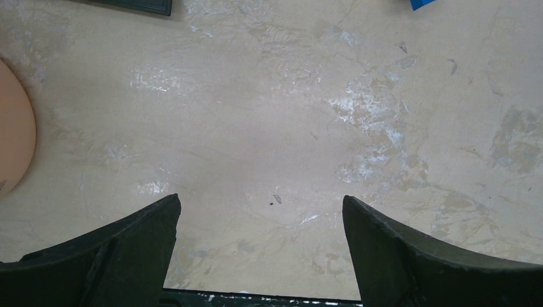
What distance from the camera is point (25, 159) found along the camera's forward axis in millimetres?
291

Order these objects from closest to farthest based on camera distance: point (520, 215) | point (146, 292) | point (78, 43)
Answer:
point (146, 292), point (78, 43), point (520, 215)

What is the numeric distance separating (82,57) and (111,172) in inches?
5.17

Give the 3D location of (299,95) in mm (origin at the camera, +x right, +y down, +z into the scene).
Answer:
(28, -71, 326)

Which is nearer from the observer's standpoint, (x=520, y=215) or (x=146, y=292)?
(x=146, y=292)

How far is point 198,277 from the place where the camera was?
36.2cm

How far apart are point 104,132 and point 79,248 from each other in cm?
28.1

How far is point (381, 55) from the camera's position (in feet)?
1.063

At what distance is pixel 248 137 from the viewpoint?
0.330 metres

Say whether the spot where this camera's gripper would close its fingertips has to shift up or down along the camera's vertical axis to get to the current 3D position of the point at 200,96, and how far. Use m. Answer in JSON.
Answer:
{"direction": "up", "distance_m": 0.093}

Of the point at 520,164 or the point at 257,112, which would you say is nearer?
the point at 257,112

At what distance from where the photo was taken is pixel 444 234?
38.1 cm

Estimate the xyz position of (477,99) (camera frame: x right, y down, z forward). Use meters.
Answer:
(0.256, -0.072, 0.345)

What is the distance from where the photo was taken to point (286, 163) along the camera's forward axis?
341 millimetres

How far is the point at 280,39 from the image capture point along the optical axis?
0.311 m

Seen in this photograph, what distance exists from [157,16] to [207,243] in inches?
10.74

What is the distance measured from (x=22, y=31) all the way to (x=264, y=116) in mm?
270

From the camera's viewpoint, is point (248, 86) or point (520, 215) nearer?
point (248, 86)

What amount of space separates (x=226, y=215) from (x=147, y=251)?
243 mm

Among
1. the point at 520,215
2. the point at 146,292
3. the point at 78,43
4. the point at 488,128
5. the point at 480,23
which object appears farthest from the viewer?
the point at 520,215

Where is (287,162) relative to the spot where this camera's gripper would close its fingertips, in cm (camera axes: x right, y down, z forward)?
(2.2, -1.6, 19.2)

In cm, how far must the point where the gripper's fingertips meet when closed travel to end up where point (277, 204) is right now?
20.6

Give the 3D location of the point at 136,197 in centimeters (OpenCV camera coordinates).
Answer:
(-16.9, 5.0, 33.3)

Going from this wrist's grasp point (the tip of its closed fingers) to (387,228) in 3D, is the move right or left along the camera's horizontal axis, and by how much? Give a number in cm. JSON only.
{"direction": "right", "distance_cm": 4.8}

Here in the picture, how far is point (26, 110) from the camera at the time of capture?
0.936 ft

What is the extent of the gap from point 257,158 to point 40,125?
0.248 m

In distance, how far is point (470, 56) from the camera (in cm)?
33.3
